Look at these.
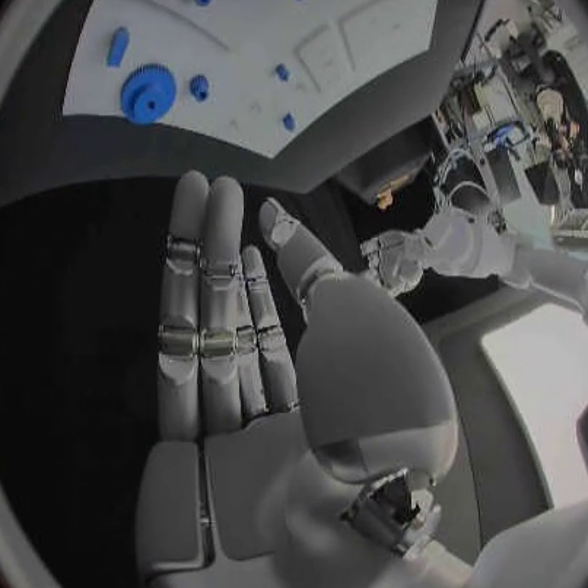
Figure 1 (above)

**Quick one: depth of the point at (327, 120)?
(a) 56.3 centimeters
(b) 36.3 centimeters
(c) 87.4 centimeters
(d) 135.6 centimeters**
b

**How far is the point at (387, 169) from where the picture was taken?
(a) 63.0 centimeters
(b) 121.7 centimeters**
b

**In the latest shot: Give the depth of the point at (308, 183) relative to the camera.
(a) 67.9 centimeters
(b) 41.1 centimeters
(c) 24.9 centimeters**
a

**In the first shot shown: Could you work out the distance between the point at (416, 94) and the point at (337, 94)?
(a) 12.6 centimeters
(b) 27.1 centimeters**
b

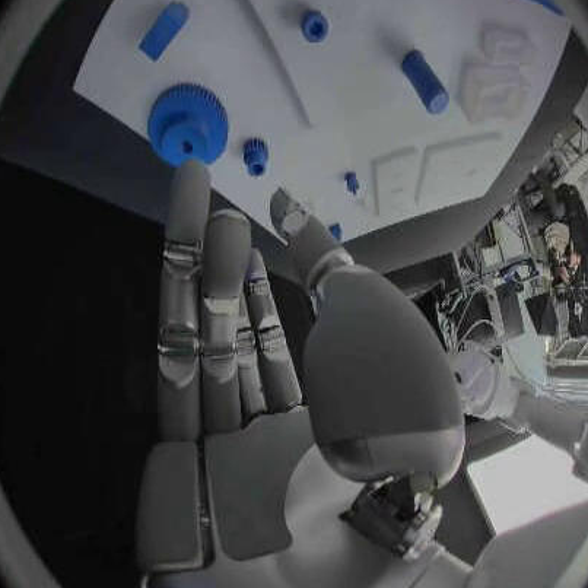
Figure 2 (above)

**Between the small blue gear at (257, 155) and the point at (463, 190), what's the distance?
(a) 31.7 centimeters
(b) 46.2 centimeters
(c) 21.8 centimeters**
a

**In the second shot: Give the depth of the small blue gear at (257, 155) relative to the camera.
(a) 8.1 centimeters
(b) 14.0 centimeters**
b

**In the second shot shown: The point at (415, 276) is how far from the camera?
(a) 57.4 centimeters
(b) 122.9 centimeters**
b

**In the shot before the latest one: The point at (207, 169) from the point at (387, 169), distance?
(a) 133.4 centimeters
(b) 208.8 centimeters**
a

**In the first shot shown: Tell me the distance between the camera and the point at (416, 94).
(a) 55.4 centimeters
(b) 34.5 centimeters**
b

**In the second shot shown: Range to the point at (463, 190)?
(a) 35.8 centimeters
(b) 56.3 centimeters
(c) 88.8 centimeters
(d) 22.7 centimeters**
d

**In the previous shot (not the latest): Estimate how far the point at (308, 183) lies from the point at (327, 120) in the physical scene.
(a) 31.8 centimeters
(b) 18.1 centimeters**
a

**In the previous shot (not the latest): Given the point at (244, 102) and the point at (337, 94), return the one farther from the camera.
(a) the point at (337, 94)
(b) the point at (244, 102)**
a

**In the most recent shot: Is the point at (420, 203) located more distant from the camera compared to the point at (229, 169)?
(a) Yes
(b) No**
a

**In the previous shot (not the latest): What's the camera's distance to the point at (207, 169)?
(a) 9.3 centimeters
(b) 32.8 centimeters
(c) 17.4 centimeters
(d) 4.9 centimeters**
b

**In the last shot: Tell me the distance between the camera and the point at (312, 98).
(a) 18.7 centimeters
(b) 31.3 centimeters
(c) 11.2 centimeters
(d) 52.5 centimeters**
c

